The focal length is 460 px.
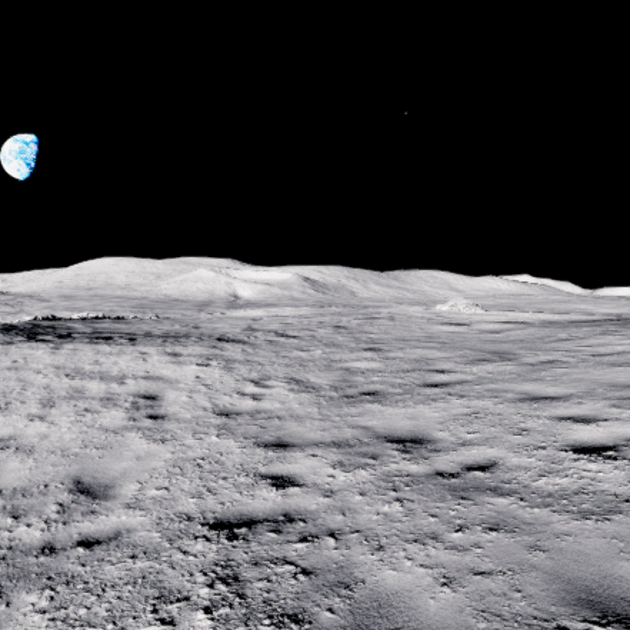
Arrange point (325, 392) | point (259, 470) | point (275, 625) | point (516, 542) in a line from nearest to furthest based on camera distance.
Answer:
point (275, 625), point (516, 542), point (259, 470), point (325, 392)

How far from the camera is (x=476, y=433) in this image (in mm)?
6244

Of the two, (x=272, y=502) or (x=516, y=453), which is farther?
(x=516, y=453)

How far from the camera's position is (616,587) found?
9.52 ft

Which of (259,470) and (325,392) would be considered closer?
(259,470)

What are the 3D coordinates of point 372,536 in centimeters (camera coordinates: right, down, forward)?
(50, 194, 392)

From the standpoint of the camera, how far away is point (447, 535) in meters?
3.80

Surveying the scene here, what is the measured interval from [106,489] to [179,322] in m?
25.0

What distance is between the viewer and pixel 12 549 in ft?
14.6

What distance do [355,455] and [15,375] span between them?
10.2 meters

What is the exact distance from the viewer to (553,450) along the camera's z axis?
5.36 meters

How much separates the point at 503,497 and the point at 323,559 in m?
1.96

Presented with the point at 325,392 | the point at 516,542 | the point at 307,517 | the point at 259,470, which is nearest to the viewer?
the point at 516,542

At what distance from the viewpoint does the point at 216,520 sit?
4616 mm

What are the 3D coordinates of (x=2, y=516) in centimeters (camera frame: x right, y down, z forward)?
(-348, 226, 512)

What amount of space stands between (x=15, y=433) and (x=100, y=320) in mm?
25284

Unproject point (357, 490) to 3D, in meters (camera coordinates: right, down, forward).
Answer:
(0.47, 1.95, 4.97)

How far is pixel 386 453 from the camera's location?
600 centimetres

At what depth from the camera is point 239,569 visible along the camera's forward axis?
143 inches

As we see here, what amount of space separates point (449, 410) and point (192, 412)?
15.4 feet

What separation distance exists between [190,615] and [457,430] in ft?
14.5

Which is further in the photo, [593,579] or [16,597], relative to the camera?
[16,597]

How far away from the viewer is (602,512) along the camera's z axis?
13.0 ft
